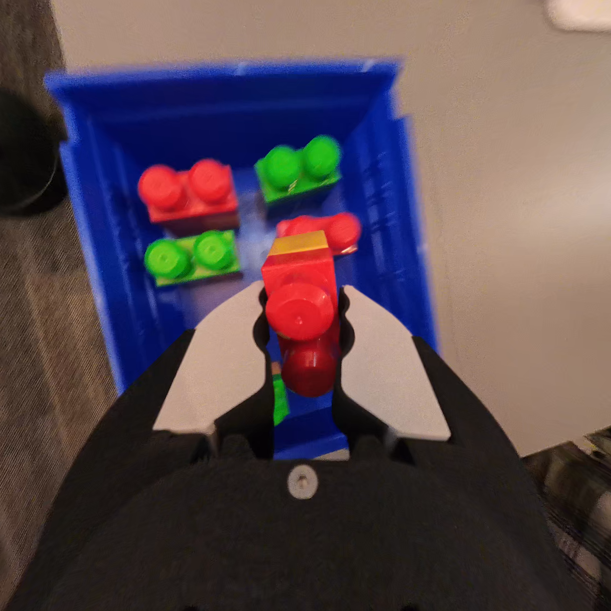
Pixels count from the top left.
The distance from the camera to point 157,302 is 20.6 cm.
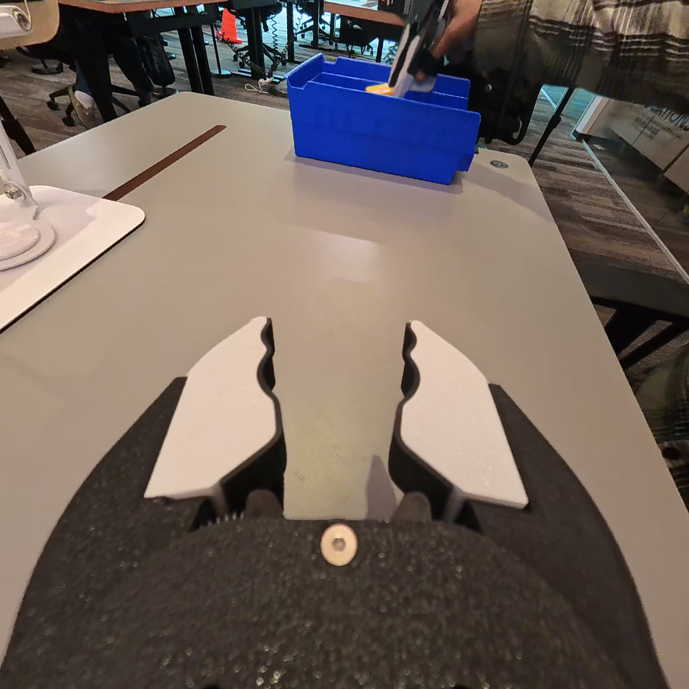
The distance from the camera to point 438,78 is 53.2 cm.
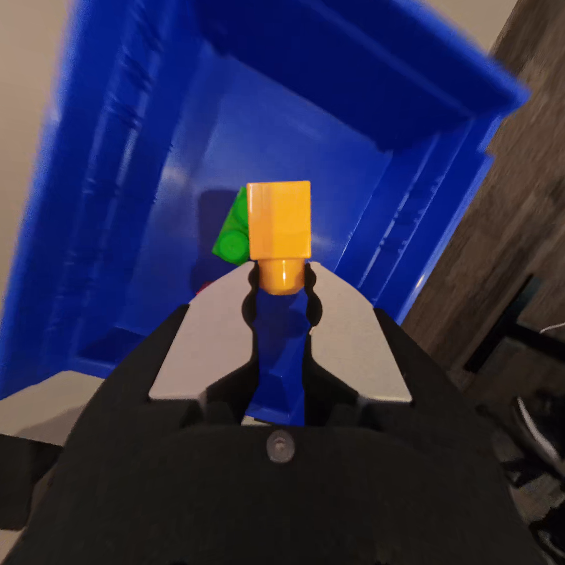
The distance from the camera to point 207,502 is 4.1 cm.
